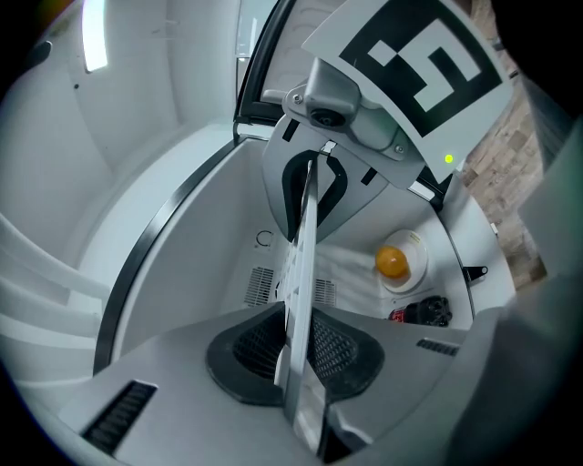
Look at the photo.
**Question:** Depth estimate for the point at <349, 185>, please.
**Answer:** About 3.7 inches.

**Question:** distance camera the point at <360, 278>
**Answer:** I'd say 13.2 inches.

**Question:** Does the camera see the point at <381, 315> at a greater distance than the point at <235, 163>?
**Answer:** yes

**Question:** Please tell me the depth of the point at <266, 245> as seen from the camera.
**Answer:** Maybe 13.7 inches.

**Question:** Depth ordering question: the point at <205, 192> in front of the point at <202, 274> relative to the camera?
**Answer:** yes

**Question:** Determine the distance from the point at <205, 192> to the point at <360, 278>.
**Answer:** Approximately 14.9 inches.

